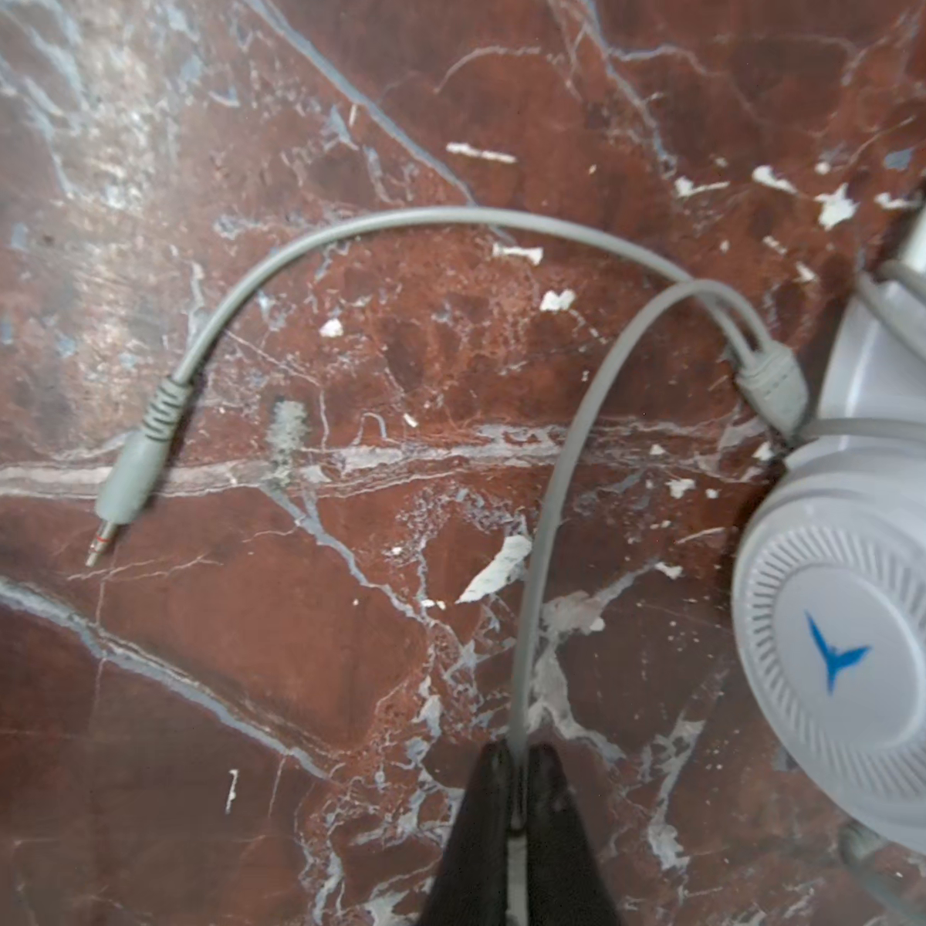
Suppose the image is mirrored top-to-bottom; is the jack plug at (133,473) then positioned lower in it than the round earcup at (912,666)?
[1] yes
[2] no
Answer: [1]
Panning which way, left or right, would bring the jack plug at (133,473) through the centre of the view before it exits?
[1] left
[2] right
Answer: [1]
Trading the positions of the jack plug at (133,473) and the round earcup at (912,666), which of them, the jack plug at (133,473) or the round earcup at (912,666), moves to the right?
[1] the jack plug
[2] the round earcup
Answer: [1]
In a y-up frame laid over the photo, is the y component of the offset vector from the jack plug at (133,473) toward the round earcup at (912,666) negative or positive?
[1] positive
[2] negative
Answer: [2]
